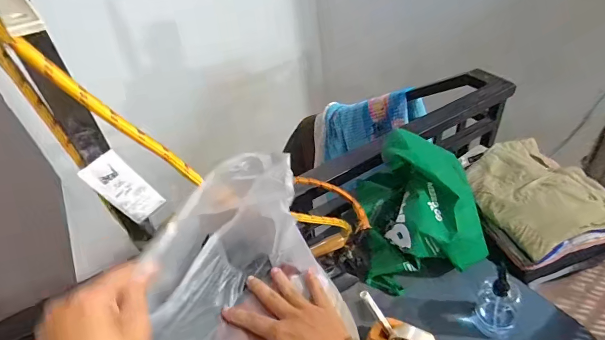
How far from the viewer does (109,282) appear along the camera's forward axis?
11.08 inches

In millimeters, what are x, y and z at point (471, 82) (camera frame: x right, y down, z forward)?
(579, -300, 1217)

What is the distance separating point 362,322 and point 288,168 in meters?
0.495

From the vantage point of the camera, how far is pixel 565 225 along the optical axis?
757mm

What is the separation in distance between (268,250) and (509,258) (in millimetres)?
622

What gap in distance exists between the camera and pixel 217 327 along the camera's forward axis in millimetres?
418

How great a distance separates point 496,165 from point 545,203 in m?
0.191

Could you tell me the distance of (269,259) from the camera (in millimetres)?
461

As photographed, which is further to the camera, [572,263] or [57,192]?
[57,192]

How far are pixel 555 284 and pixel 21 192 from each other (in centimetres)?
136.2

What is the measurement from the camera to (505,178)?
878 mm

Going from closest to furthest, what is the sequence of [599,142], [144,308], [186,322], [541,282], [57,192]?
[144,308] → [186,322] → [541,282] → [57,192] → [599,142]

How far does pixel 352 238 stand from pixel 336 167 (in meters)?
0.252

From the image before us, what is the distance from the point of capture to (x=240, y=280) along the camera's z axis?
45.2 cm

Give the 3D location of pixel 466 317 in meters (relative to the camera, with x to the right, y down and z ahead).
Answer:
(0.332, 0.297, 0.722)

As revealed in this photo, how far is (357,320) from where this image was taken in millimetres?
759

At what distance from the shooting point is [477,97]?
46.81 inches

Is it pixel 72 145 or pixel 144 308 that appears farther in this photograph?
pixel 72 145

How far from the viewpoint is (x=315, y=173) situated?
1.034 metres

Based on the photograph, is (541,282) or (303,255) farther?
(541,282)

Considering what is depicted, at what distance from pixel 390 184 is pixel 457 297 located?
0.295 metres

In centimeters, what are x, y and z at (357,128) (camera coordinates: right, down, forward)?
(30.5, -22.5, 198.0)

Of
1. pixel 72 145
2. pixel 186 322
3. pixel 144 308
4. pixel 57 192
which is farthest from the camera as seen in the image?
pixel 57 192
